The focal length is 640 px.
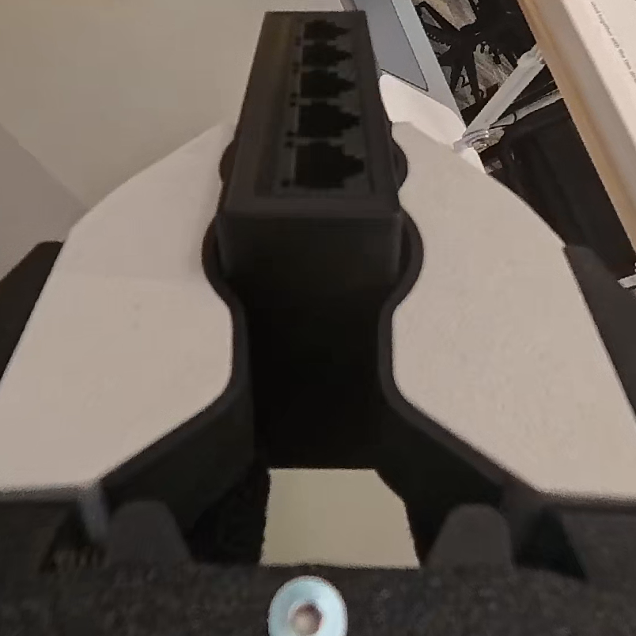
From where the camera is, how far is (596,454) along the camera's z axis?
0.231ft

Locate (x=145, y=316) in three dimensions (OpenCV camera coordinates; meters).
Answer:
(-0.022, -0.001, 0.083)

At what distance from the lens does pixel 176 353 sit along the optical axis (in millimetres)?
79

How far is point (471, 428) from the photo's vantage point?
0.237ft

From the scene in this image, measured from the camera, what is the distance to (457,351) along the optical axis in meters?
0.080

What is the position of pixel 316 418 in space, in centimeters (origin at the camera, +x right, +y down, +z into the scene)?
(0.0, 1.4, 10.4)

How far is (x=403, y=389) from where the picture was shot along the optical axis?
76 mm

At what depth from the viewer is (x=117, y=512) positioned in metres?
0.068

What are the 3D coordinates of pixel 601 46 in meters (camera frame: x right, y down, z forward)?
(0.149, -0.143, 0.311)

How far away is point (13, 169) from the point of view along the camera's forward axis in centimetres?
17.2

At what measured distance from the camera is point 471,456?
70 mm

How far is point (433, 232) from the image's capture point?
0.096 meters
